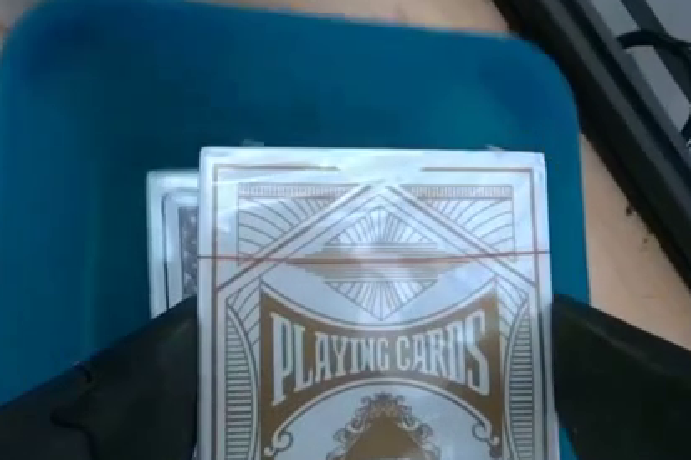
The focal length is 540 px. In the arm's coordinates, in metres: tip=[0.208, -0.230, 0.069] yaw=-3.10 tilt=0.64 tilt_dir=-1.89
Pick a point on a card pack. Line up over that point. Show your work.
Card pack: at (372, 340)
Going straight down, the gripper lands at: (372, 316)
Gap right in the image ≈ -0.004 m
Gap up in the image ≈ -0.005 m
Image right, in the arm's axes = (cos(yaw), sin(yaw)) = (cos(-3.10), sin(-3.10)) = (-0.999, -0.042)
Image up, in the arm's axes = (-sin(yaw), cos(yaw)) = (0.042, -0.999)
Move = gap right × image right + gap up × image up = -0.004 × (-0.999, -0.042) + (-0.005) × (0.042, -0.999) = (0.004, 0.005) m
Goal = tip + move = (0.208, -0.230) + (0.004, 0.005) = (0.212, -0.225) m
Length of the move = √(0.004² + 0.005²) = 0.006 m
Lined up before the move (within 0.02 m)? 0.006 < 0.02, so yes
